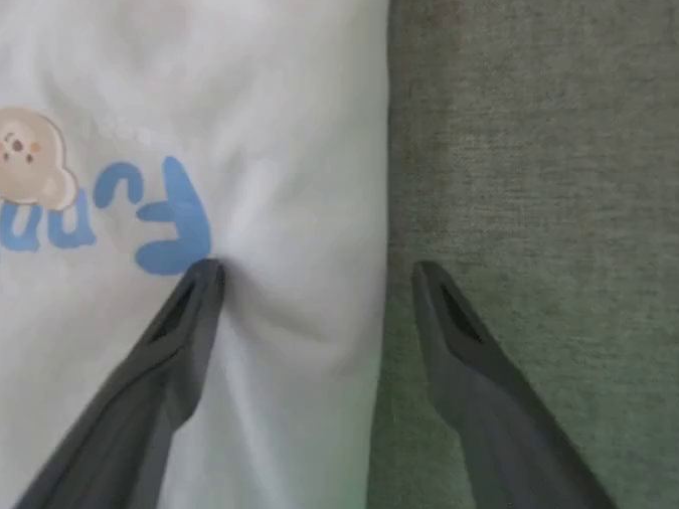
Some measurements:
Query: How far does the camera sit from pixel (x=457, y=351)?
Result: around 8.6cm
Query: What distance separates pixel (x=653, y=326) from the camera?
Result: around 10.4cm
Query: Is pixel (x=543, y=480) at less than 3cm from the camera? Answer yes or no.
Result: no
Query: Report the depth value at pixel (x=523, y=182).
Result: around 11.0cm
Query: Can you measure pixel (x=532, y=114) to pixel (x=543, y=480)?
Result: around 7.5cm
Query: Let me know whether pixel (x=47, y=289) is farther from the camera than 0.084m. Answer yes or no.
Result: yes
